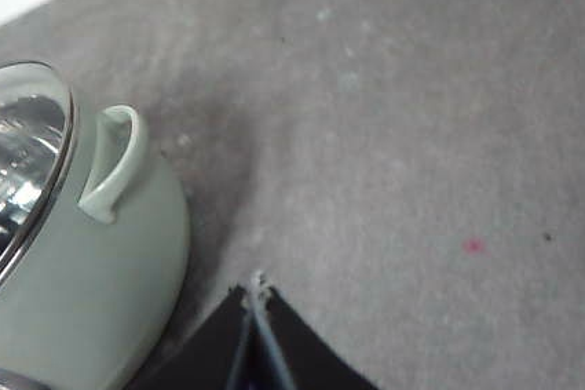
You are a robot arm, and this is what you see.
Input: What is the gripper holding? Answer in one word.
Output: Nothing
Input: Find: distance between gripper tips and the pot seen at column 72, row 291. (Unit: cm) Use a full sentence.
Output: The gap between the jaw tips and the pot seen at column 72, row 291 is about 23.7 centimeters.
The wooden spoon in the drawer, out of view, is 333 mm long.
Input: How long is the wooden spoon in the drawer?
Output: 333 mm
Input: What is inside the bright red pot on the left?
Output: The pot on the left is pale green, not bright red, and its contents can't be made out.
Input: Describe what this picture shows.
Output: A pale green pot with a glass lid sits at the left on a grey surface that has a small pink spot, with the dark gripper at the bottom edge.
